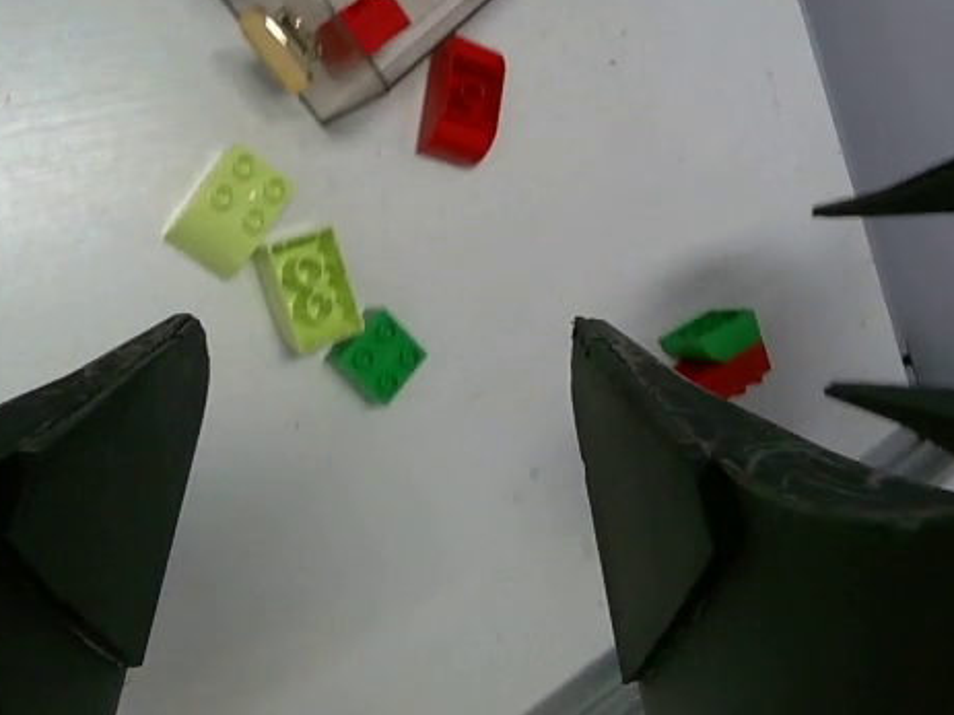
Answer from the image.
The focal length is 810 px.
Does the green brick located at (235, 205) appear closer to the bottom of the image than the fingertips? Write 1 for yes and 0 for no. 0.
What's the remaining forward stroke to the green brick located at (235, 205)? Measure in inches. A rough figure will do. Roughly 6 inches.
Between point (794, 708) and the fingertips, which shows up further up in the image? The fingertips are further up in the image.
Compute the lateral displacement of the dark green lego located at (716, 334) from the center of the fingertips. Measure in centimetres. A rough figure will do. It's 17 centimetres to the right.
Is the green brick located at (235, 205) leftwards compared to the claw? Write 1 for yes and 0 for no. 1
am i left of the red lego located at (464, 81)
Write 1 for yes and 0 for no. 1
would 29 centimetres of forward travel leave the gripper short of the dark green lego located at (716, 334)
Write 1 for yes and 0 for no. 0
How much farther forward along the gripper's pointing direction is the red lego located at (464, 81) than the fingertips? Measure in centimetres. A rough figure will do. The red lego located at (464, 81): 23 centimetres.
